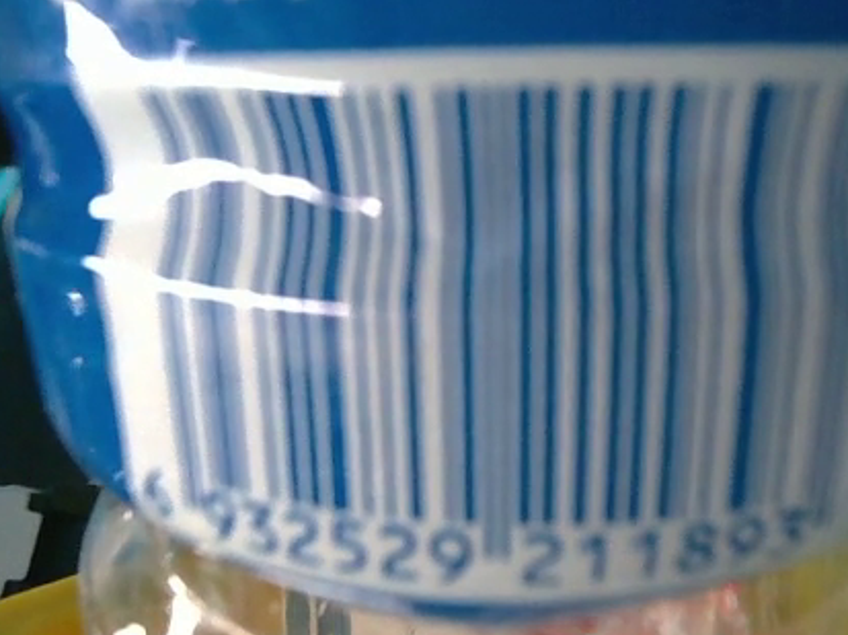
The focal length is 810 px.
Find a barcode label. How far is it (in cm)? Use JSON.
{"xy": [479, 317], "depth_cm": 5.6}
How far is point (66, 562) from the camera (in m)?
0.408
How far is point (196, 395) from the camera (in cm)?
6.1
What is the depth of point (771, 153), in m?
0.059
